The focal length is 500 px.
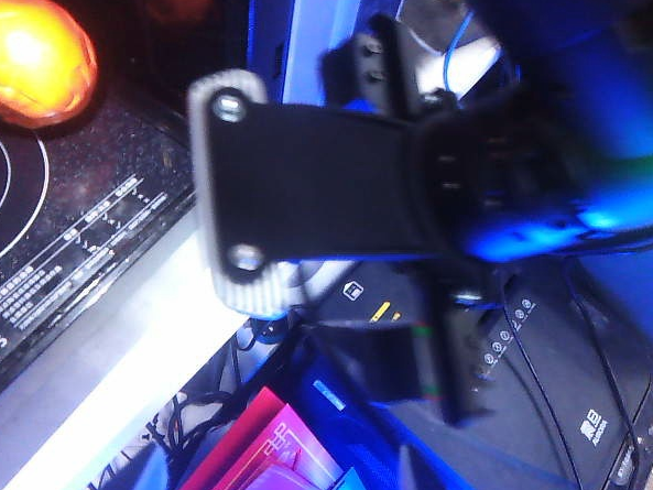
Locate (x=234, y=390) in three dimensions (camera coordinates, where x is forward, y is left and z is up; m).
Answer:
(0.726, 0.134, -0.212)

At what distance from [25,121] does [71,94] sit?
3.0cm

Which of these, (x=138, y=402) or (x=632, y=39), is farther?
(x=138, y=402)

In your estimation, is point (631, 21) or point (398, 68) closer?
point (631, 21)

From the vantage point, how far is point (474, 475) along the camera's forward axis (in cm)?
56.5

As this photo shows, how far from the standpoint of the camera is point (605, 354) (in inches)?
26.49

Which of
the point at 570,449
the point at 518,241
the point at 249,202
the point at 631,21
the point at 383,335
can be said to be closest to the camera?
the point at 631,21

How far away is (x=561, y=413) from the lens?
0.619 metres

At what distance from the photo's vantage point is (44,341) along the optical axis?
0.268 m

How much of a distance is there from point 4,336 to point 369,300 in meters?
0.444

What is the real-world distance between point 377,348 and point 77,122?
0.880 ft

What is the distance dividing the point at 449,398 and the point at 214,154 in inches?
4.77

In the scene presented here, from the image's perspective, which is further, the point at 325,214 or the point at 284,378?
the point at 284,378

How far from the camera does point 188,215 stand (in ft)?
1.077

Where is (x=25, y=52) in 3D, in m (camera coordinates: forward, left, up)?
(0.268, 0.160, 0.102)

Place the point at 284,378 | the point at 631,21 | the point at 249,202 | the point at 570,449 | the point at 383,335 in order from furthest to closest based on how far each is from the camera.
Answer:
the point at 284,378 > the point at 570,449 > the point at 383,335 > the point at 249,202 > the point at 631,21

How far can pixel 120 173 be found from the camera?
0.325 metres

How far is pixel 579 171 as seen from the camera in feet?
0.451

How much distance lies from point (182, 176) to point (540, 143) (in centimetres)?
24.6

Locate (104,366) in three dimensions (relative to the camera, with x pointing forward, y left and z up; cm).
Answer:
(30.8, 13.7, -7.4)

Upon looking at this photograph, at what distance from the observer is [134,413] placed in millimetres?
318

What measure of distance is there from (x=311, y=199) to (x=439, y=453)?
50.9 centimetres

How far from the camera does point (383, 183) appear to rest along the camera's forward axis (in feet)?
0.528
